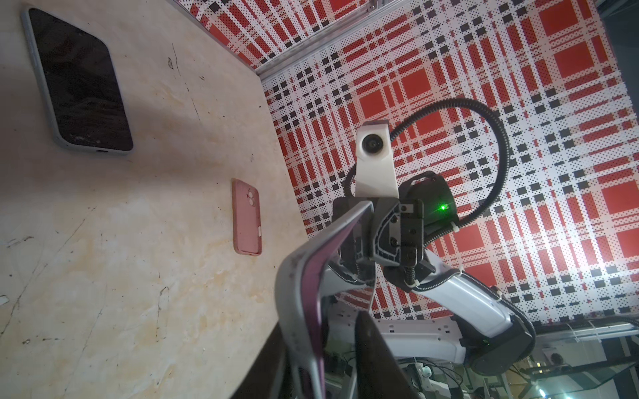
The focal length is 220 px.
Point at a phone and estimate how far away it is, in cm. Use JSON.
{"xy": [70, 54], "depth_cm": 25.7}
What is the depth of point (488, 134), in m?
0.654
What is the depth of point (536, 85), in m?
0.616
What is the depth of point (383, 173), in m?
0.245
